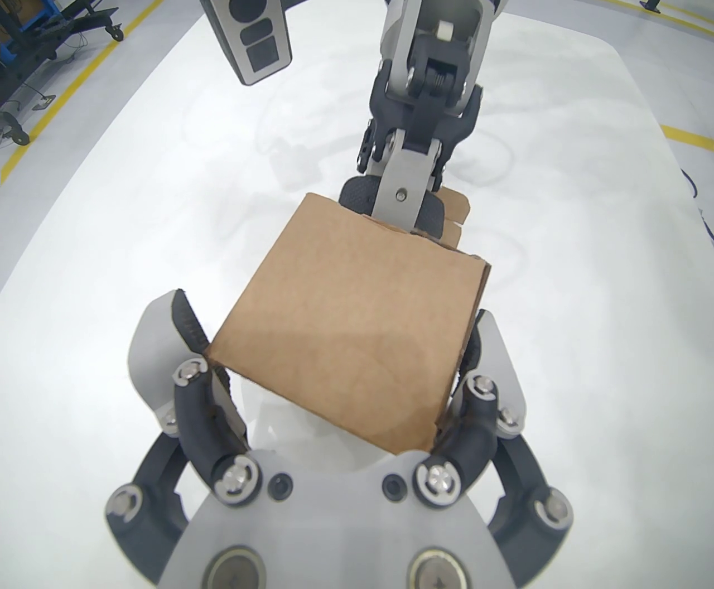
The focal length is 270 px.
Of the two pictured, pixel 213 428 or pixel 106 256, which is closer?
pixel 213 428

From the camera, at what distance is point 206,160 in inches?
9.08

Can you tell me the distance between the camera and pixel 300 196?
215 mm

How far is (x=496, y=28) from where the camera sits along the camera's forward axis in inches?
12.68

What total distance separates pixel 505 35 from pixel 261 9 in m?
0.38

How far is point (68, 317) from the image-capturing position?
0.579 ft

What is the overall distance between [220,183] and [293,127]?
0.09 m

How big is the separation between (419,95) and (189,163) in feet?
0.69

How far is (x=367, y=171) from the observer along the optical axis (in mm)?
156

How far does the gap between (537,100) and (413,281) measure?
0.32 m

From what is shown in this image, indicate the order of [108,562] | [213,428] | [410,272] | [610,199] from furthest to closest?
1. [610,199]
2. [108,562]
3. [410,272]
4. [213,428]

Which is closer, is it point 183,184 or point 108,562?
point 108,562

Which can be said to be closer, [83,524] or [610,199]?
[83,524]

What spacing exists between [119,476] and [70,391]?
65 mm

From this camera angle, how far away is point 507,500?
68mm

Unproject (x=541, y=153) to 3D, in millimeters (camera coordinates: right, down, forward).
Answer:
(187, -136, 237)

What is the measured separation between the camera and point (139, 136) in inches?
9.60

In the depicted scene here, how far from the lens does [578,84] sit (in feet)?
0.93

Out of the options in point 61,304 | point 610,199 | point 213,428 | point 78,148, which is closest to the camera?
point 213,428

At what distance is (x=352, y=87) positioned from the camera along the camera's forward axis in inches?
10.53

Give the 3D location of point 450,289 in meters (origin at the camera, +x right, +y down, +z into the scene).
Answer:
(0.040, -0.004, 0.098)

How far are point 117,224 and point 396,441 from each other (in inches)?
10.04

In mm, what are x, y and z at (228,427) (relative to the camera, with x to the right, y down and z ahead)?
(-32, 36, 75)
